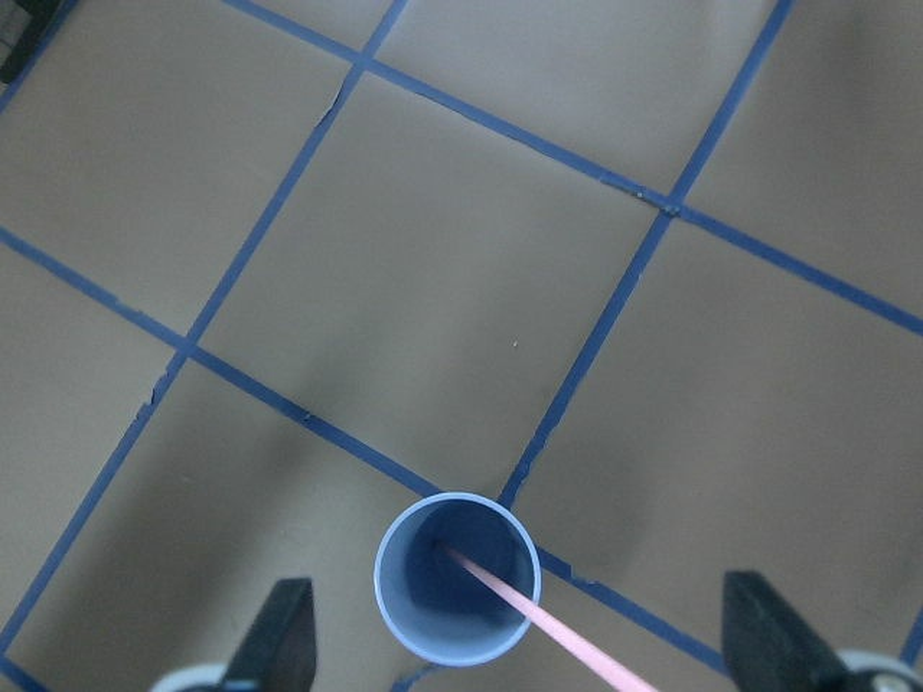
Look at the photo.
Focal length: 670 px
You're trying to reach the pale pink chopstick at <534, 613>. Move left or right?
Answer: That's right.
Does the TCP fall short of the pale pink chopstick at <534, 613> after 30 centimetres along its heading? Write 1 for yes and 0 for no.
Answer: 0
